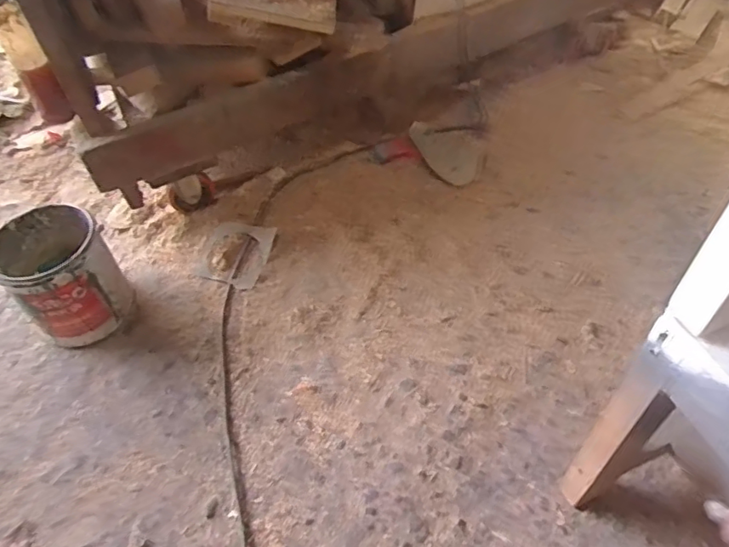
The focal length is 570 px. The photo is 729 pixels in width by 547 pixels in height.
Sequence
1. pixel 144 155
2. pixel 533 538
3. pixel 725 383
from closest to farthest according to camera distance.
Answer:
pixel 725 383, pixel 533 538, pixel 144 155

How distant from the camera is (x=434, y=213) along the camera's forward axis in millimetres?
1199

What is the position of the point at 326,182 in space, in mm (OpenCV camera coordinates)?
(-83, -197, 1224)

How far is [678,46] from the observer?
142.0 centimetres

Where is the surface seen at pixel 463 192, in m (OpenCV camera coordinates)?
(0.213, -0.175, 1.229)

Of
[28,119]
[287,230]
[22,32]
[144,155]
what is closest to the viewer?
[22,32]

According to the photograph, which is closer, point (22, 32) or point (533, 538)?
point (533, 538)

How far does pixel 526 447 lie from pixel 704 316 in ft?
1.648

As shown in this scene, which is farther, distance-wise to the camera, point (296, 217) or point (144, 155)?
point (296, 217)

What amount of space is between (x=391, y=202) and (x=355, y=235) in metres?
0.115

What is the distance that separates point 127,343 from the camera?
3.449 feet

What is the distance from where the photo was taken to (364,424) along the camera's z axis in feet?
3.018

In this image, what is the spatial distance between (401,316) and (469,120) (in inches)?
21.21

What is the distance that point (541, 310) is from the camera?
103.2 centimetres

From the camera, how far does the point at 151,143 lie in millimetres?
1043

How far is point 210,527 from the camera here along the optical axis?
33.27 inches

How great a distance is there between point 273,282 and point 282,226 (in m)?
0.128

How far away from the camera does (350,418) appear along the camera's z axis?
92.9 centimetres

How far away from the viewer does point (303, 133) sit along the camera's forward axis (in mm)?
1295

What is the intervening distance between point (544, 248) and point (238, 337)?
0.615 meters

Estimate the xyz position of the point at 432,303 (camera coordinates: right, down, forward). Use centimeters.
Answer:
(12.6, 5.5, 105.5)

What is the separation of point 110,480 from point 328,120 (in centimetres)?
85.9

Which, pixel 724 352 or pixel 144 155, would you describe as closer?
pixel 724 352
